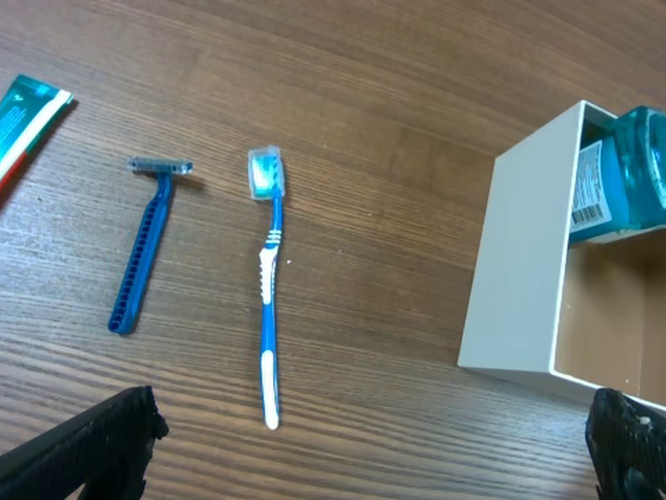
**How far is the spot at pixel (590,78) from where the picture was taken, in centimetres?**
43.4 cm

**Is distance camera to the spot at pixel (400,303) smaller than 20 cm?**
No

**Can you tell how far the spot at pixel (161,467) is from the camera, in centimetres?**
27.5 cm

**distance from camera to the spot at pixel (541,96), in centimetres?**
41.2 cm

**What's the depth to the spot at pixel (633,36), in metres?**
0.465 m

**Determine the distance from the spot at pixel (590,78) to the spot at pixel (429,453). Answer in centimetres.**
39.2 cm

